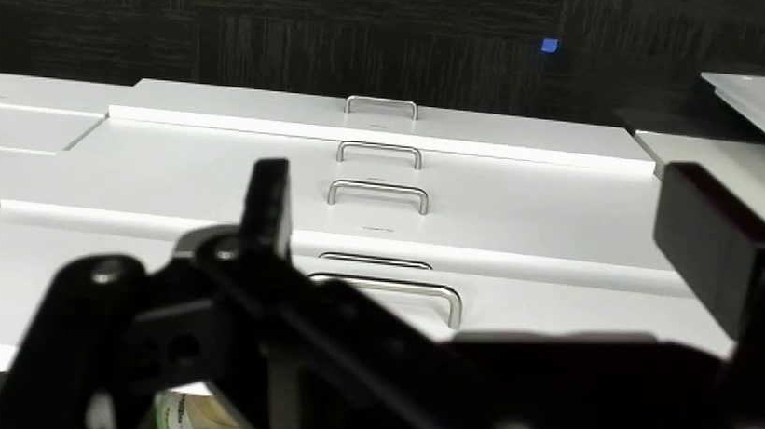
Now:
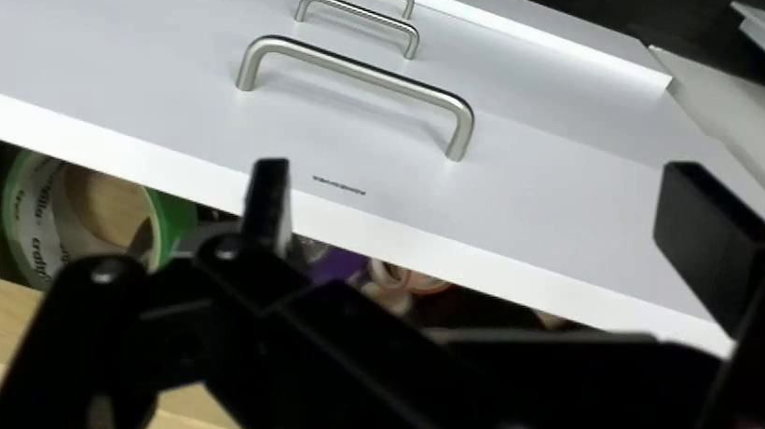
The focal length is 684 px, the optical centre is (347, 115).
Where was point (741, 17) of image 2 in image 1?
[712, 85]
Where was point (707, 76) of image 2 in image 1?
[693, 146]
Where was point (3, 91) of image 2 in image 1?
hidden
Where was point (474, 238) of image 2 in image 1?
hidden
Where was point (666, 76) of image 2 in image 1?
[651, 162]
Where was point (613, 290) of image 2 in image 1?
hidden
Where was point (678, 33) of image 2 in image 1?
[663, 110]
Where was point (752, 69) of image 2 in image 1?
[734, 128]
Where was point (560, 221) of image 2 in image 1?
hidden
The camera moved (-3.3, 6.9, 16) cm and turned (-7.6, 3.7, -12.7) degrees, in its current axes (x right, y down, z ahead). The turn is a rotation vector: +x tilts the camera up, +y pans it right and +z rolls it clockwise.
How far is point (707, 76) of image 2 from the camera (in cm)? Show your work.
Same point in image 1: (693, 146)
Lens distortion: small
Without the rotation = (693, 146) rotated by (7.6, -3.7, 12.7) degrees = (633, 124)
Parallax in x = 633 - 707 = -74 px
Pixels from centre = 633 - 347 = 286 px
Depth = (focal length * move right - pixels from centre * move ahead) / parallax = (684 * (-3.3) - 286 * 16) / (-74) = (-2257.2 - 4576) / (-74) = -6833.2 / (-74) = 92.3 cm
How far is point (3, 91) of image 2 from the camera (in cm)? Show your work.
Same point in image 1: hidden, so can't triangulate
Depth by eye: about 24.8 cm
